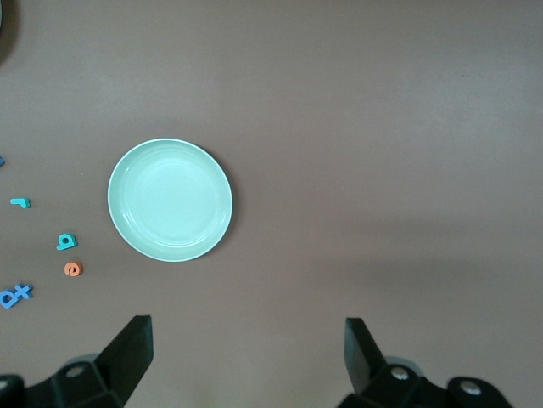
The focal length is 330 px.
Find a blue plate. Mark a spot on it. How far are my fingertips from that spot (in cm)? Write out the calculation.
Where the fingertips would meet: at (252, 325), depth ≈ 16.4 cm
Blue plate: at (168, 190), depth ≈ 53.7 cm
Forward = object depth - fingertip depth = 53.7 - 16.4 = 37.3 cm
Right of the fingertips ≈ -16.1 cm
Down from the fingertips ≈ -8.3 cm
Straight-line distance = sqrt(forward^2 + right^2 + down^2) = sqrt(37.3^2 + (-16.1)^2 + (-8.3)^2) = 41.5 cm
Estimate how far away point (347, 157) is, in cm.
52.8
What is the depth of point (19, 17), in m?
0.496
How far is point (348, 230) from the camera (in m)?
0.550
